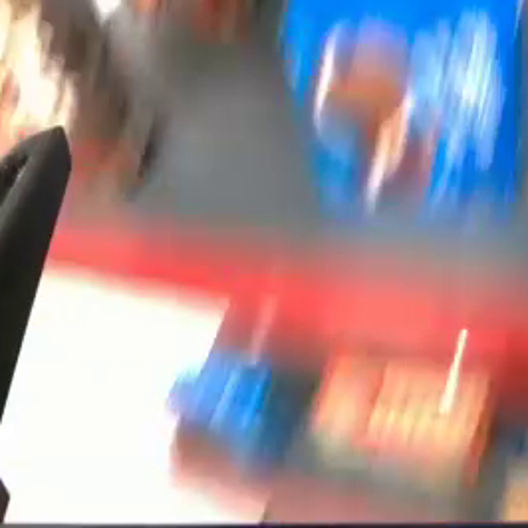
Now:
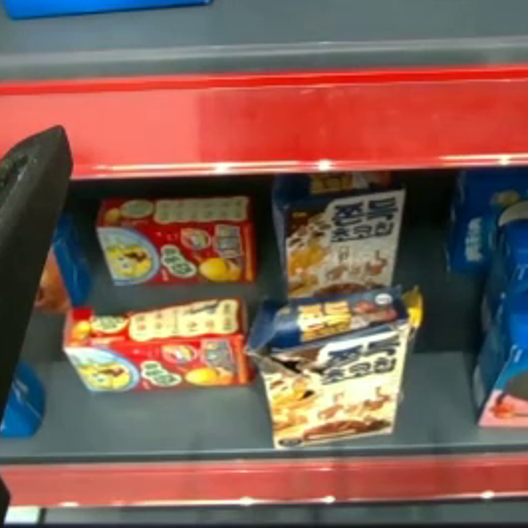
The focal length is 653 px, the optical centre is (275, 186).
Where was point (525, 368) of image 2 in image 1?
out of view
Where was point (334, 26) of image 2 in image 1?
out of view
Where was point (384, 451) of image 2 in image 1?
out of view
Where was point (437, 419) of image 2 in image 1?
out of view
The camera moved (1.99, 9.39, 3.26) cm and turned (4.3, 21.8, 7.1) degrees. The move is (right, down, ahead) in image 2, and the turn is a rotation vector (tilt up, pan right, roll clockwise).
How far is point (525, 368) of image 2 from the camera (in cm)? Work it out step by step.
Match in image 1: out of view, so can't triangulate
Depth by eye ≈ 47.4 cm
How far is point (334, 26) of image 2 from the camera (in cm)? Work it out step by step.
Match in image 1: out of view, so can't triangulate
Depth by eye ≈ 26.5 cm
